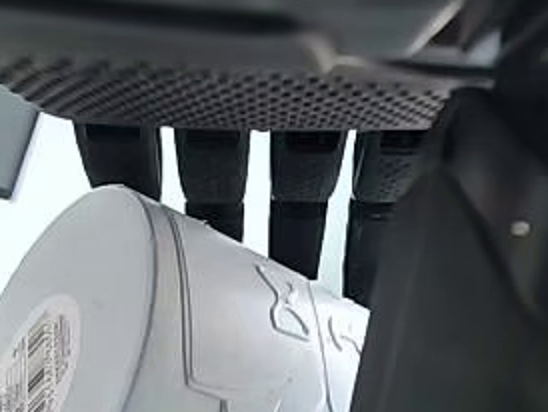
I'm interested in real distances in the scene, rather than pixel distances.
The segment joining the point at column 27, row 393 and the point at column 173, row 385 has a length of 3.4 cm.
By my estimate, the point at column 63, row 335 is 9.7 cm from the camera.
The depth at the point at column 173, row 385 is 8.1 cm.
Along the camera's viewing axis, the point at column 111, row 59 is 6.4 cm out.
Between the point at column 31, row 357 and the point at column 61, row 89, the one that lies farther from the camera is the point at column 31, row 357.
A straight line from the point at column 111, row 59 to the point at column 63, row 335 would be 5.2 cm long.
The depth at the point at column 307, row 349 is 9.8 cm.
